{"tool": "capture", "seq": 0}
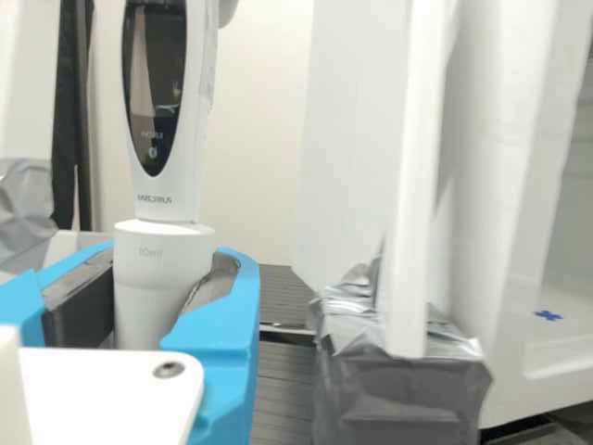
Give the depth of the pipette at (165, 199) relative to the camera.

Close to 0.108m.

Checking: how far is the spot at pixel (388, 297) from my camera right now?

The camera is 0.232m from the spot at pixel (388, 297).

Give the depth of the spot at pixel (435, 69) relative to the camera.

Roughly 0.235m.

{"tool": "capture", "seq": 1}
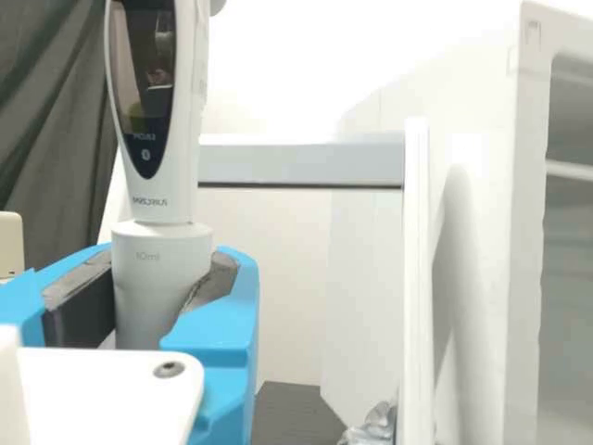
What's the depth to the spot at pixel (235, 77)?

Around 1.229m.

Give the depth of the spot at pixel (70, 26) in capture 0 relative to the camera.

Depth: 1.026m.

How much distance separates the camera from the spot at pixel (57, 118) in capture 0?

Depth: 1.057m.

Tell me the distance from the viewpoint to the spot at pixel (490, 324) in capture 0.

Close to 0.266m.

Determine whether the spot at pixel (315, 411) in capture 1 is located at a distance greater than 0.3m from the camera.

yes

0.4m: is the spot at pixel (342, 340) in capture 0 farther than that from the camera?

no

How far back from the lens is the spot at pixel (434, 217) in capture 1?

Close to 0.382m.

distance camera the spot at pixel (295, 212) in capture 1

Roughly 1.158m from the viewpoint.

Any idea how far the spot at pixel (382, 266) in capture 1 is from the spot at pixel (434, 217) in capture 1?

0.103m or so.

